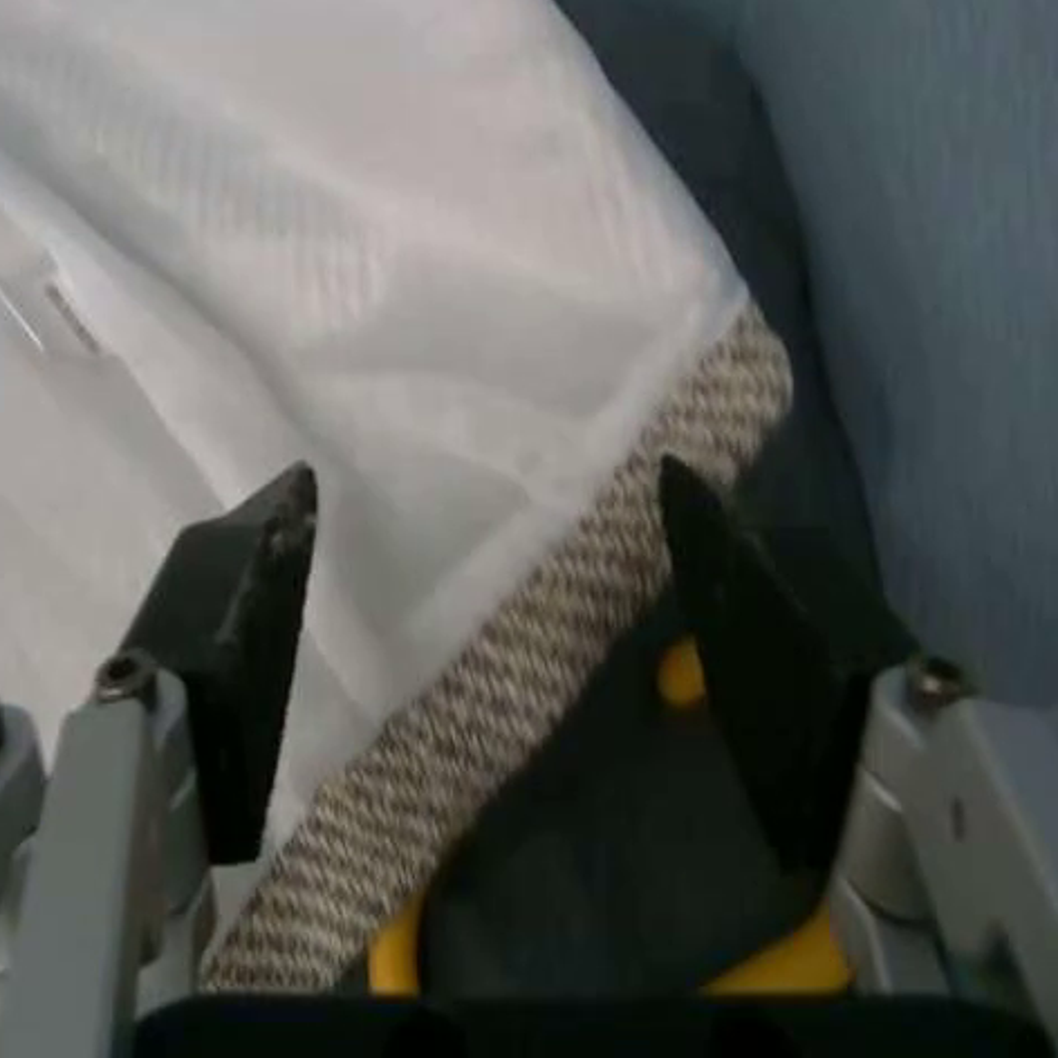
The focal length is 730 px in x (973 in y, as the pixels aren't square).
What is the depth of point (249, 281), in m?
0.17
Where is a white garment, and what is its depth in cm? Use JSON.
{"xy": [84, 252], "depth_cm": 17.1}
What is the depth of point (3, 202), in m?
0.18
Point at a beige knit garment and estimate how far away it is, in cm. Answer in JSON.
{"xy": [373, 839], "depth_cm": 13.7}
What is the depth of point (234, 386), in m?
0.16
